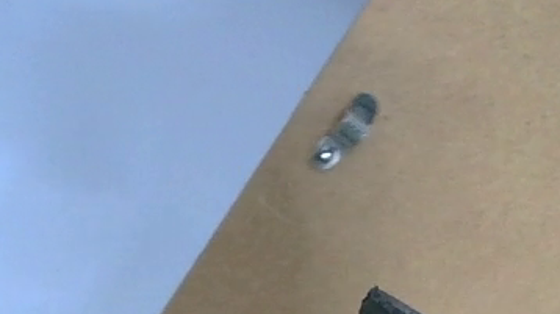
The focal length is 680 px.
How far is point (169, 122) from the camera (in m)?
0.440
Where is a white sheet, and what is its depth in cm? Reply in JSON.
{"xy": [157, 35], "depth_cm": 43.6}
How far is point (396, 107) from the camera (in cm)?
16.4
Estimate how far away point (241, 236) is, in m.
0.166
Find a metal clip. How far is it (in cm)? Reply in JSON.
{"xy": [349, 133], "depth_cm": 16.3}
